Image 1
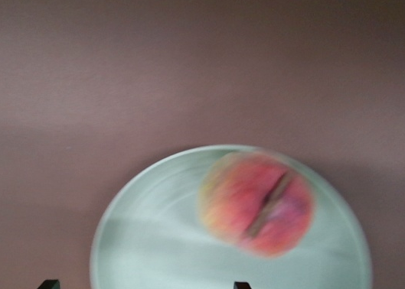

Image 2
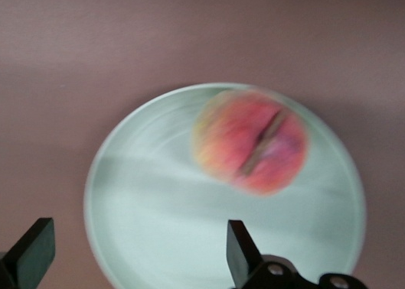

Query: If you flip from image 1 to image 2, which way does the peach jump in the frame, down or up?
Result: Up.
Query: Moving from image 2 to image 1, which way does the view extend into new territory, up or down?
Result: Up.
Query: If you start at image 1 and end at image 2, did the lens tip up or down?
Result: Down.
